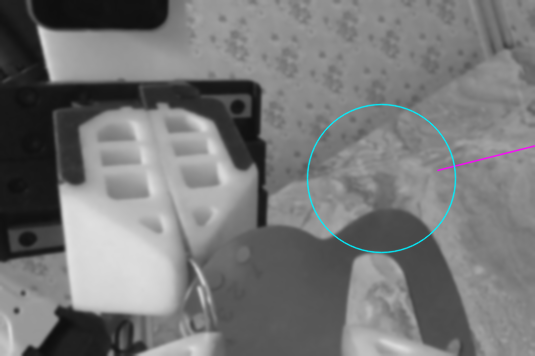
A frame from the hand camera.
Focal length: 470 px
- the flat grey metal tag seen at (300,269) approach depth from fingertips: 2.6 cm
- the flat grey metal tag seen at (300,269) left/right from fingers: 0.5 cm right
